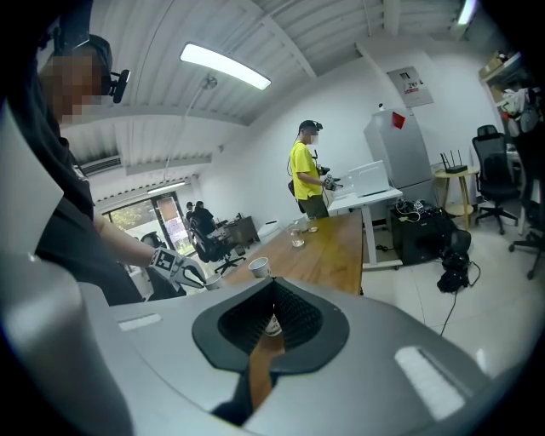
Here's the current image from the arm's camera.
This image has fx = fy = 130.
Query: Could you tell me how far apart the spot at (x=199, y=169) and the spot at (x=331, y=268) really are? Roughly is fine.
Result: 510 cm or so.
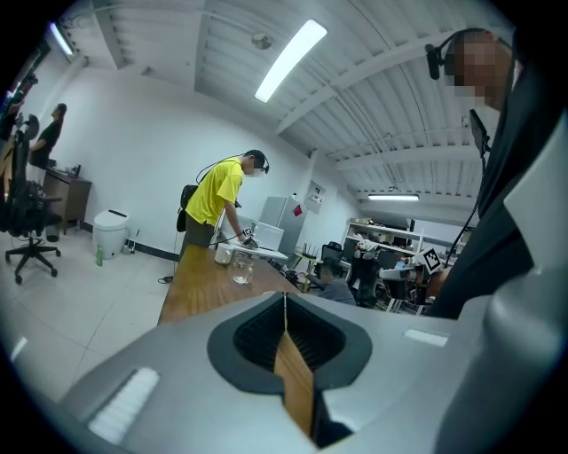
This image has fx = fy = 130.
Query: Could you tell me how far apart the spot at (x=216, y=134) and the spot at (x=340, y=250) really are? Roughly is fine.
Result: 330 cm or so.
